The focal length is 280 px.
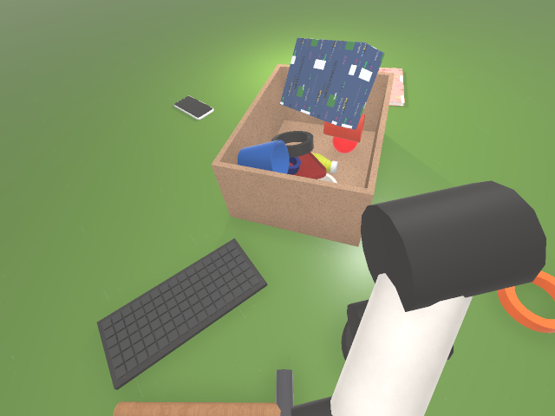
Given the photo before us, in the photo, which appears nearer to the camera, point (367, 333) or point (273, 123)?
point (367, 333)

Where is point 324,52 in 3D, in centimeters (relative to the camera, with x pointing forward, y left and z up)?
(58.9, -10.0, 33.0)

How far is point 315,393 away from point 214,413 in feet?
0.510

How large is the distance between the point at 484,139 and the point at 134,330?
0.948 m

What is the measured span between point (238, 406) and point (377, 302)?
31.5 cm

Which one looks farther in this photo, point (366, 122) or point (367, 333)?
point (366, 122)

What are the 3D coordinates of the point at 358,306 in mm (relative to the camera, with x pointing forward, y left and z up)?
(373, -109, -132)

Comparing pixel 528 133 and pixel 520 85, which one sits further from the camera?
pixel 520 85

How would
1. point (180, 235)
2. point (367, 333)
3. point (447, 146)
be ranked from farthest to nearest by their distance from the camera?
point (447, 146)
point (180, 235)
point (367, 333)

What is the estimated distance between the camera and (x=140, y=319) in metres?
0.515

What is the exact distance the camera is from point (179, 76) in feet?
3.655

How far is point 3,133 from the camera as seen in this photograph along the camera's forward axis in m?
0.967

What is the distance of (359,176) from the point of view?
704 millimetres

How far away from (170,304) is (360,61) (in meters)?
0.584

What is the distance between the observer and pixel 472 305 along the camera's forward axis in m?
0.498

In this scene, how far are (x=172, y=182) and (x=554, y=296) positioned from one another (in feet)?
2.778

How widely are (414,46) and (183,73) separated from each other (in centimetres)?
93.3

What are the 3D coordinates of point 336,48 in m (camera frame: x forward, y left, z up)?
(0.564, -0.119, 0.325)

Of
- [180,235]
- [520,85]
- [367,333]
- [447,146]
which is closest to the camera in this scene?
[367,333]

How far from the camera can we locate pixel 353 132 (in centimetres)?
65.4

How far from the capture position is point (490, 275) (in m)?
0.200

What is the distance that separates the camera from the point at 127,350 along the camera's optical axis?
484 mm

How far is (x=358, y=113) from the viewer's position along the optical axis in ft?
1.932
